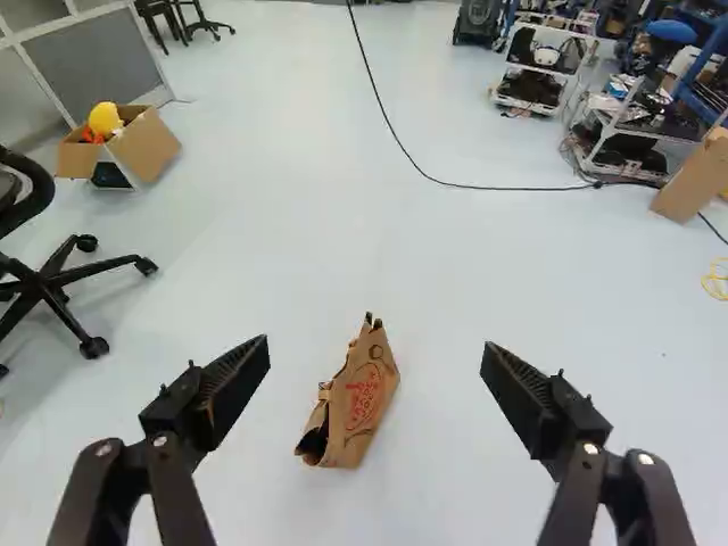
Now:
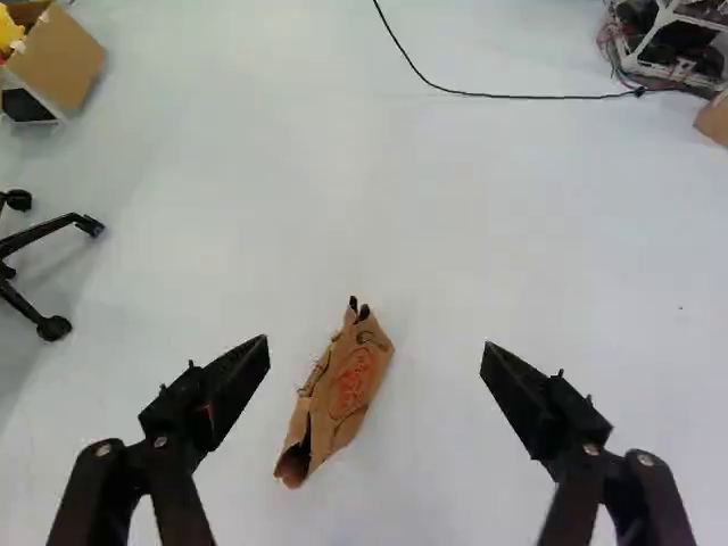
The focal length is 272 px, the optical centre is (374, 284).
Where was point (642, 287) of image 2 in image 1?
[623, 335]
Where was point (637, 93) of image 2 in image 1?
[596, 186]
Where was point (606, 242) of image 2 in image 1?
[585, 297]
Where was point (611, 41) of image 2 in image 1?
[570, 150]
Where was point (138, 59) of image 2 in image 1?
[204, 153]
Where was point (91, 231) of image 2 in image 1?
[145, 271]
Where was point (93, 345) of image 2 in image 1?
[126, 366]
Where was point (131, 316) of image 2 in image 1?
[165, 342]
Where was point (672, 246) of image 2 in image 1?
[645, 301]
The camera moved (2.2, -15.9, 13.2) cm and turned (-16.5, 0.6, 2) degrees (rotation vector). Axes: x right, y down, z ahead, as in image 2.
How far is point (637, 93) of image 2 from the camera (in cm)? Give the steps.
In image 1: (596, 186)
Lens distortion: too large to triangulate
Depth by eye: about 134.0 cm
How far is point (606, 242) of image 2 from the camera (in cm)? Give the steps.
In image 1: (585, 297)
Lens distortion: small
With the camera's turn undone = (585, 297) rotated by (16.5, -0.6, -2) degrees = (586, 210)
Disparity in y = 210 - 242 = -32 px
Pixels from centre = 210 - 284 = -74 px
Depth = (focal length * move down - pixels from centre * move ahead) / disparity = (272 * (-15.9) - (-74) * 13.2) / (-32) = (-4324.8 - (-976.8)) / (-32) = -3348 / (-32) = 104.6 cm
